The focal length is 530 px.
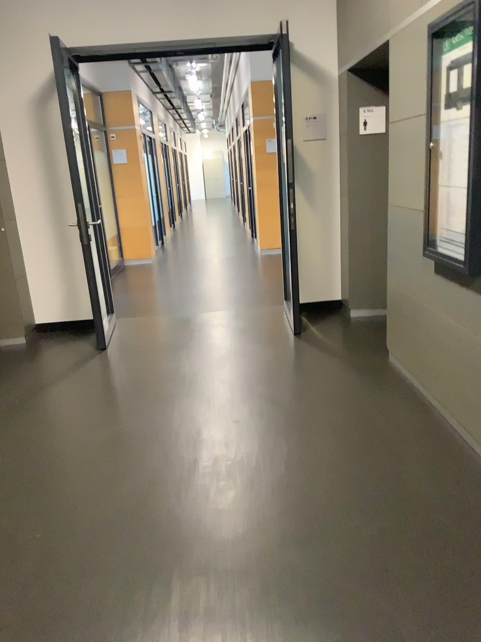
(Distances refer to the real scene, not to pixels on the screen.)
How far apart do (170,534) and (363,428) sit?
4.02 feet

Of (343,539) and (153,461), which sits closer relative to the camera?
(343,539)

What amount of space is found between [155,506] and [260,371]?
160 centimetres

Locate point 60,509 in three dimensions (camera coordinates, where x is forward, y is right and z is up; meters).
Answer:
(2.37, -0.81, -0.84)

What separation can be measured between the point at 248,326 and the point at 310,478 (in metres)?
2.44

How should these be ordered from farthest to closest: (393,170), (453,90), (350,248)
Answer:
(350,248)
(393,170)
(453,90)

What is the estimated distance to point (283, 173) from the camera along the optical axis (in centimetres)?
416

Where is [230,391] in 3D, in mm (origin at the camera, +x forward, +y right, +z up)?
(3498, -72, -473)

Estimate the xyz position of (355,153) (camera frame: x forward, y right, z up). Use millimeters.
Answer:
(4602, 986, 1433)

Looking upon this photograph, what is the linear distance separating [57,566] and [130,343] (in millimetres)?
2698

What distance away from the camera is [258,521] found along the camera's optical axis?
86.8 inches

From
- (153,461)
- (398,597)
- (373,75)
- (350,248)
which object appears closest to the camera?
(398,597)

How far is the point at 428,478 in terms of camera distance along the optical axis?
2412 mm

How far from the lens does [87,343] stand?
471 cm

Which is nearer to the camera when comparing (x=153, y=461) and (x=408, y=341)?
(x=153, y=461)

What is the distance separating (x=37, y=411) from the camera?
3391 mm

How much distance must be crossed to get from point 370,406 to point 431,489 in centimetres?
84

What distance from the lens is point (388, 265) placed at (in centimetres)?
368

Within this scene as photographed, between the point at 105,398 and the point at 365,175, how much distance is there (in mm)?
2826

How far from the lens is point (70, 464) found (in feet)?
8.96

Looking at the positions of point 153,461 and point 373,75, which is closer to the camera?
point 153,461

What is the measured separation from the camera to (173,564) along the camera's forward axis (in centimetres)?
199

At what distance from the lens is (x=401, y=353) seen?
3537 mm
